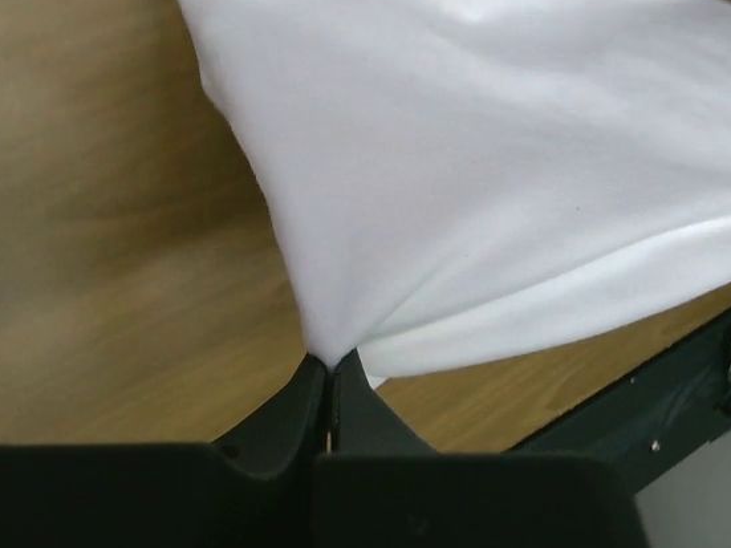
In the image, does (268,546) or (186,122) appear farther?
(186,122)

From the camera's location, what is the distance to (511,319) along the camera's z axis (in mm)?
173

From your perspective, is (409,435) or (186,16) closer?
(409,435)

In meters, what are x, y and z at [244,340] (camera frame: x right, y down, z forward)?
(-0.057, 0.031, 0.241)

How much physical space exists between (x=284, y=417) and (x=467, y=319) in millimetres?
91

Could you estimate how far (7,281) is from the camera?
0.192 meters

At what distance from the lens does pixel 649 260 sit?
7.71 inches

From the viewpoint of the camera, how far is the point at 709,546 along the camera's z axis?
0.539 meters

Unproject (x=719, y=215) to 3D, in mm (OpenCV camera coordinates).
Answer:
(144, -24, 212)

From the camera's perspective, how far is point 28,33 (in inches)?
6.75

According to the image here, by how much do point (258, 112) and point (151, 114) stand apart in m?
0.041

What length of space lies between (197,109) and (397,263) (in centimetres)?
10.8

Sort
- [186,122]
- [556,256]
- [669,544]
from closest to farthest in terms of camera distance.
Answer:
[556,256] → [186,122] → [669,544]

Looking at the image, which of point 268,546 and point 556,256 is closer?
point 268,546

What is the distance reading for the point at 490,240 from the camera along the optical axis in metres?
0.166

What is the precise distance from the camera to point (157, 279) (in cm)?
21.5

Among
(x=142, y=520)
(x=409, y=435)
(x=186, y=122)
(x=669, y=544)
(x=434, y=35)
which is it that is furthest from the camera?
(x=669, y=544)

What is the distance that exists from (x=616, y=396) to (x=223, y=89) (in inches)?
13.56

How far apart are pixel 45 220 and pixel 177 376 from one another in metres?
0.086

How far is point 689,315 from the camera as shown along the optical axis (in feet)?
1.272

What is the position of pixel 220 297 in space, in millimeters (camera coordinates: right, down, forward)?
(-64, 11, 230)

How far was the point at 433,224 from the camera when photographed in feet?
0.539

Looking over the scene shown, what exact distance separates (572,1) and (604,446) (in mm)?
313
